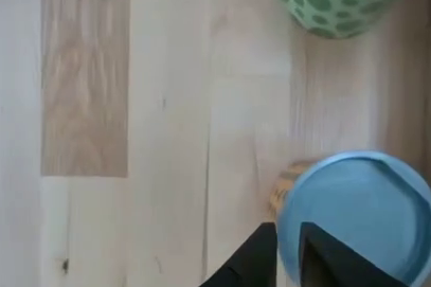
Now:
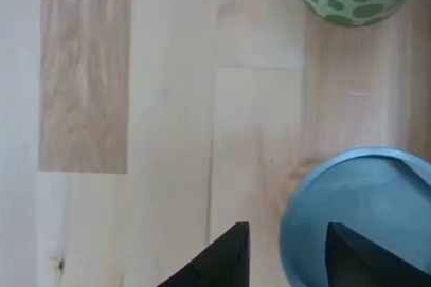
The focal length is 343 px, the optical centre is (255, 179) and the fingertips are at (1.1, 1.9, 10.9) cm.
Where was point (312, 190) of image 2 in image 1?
[305, 190]
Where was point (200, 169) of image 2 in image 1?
[197, 173]
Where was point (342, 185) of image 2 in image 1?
[331, 185]
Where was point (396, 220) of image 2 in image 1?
[382, 214]
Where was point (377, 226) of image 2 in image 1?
[362, 221]
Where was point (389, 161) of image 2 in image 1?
[371, 162]
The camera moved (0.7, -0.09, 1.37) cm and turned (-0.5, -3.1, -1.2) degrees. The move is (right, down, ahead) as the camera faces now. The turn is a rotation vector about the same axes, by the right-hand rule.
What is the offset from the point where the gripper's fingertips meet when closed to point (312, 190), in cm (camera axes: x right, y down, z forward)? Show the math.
In image 1: (305, 190)
Lens distortion: small
Corrected for the turn = (305, 190) rotated by (0.5, 3.1, 1.2) degrees = (324, 188)
Disparity in x = 324 - 312 = 12 px
Pixels from centre = 324 - 255 = 69 px
Depth = (focal length * move right - pixels from centre * move ahead) / disparity = (343 * 0.7 - 69 * 1.37) / 12 = (240.1 - 94.53) / 12 = 145.57 / 12 = 12.1 cm
Right of the camera = (x - centre x) * depth / focal length = (312 - 255) * 12.1 / 343 = 2.0 cm
Down from the camera = (y - centre y) * depth / focal length = (190 - 179) * 12.1 / 343 = 0.4 cm
Offset = (right, down, depth) - fingertips = (2.0, 0.4, 12.1) - (1.1, 1.9, 10.9) = (0.9, -1.5, 1.2) cm
Would the fingertips close on that exact spot? no
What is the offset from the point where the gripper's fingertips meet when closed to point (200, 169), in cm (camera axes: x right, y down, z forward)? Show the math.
In image 1: (197, 173)
Lens distortion: small
Corrected for the turn = (197, 173) rotated by (0.5, 3.1, 1.2) degrees = (216, 169)
Disparity in x = 216 - 200 = 16 px
Pixels from centre = 216 - 255 = -39 px
Depth = (focal length * move right - pixels from centre * move ahead) / disparity = (343 * 0.7 - (-39) * 1.37) / 16 = (240.1 - (-53.43)) / 16 = 293.53 / 16 = 18.3 cm
Right of the camera = (x - centre x) * depth / focal length = (200 - 255) * 18.3 / 343 = -2.9 cm
Down from the camera = (y - centre y) * depth / focal length = (169 - 179) * 18.3 / 343 = -0.5 cm
Offset = (right, down, depth) - fingertips = (-2.9, -0.5, 18.3) - (1.1, 1.9, 10.9) = (-4.0, -2.4, 7.4) cm
Would the fingertips close on that exact spot? no
